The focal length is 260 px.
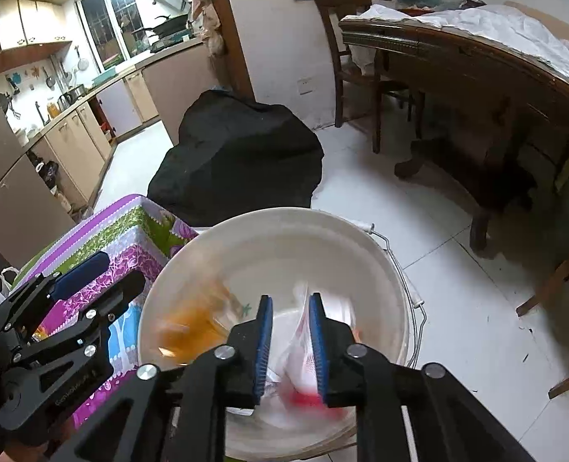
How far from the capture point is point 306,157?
1194mm

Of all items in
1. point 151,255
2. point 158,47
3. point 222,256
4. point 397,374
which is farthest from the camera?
point 158,47

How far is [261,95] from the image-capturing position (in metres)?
1.282

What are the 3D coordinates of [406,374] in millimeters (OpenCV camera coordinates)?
(41, 48, 68)

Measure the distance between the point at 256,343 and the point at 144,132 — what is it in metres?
3.101

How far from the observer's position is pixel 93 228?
43.6 centimetres

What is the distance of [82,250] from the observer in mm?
398

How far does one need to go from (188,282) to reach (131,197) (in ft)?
1.103

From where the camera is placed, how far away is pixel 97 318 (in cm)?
10.4

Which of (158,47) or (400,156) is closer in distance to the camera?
(400,156)

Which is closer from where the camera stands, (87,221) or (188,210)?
(87,221)

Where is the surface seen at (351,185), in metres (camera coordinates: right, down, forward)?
(0.309, -0.214, 1.138)

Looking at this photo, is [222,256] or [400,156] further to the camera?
[400,156]

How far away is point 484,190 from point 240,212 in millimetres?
963

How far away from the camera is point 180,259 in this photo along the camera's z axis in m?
0.252

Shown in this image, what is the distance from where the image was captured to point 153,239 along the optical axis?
0.467 metres

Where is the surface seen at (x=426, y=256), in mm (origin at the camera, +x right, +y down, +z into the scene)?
(504, 89, 807)

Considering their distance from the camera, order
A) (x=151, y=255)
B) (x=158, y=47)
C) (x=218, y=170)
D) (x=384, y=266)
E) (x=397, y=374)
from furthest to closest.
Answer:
(x=158, y=47), (x=218, y=170), (x=151, y=255), (x=384, y=266), (x=397, y=374)

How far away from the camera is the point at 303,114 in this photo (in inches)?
57.61

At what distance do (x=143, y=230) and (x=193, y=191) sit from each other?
2.107ft

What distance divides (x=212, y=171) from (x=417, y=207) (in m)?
0.857

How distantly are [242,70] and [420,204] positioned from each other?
1.129 metres

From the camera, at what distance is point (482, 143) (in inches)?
27.04
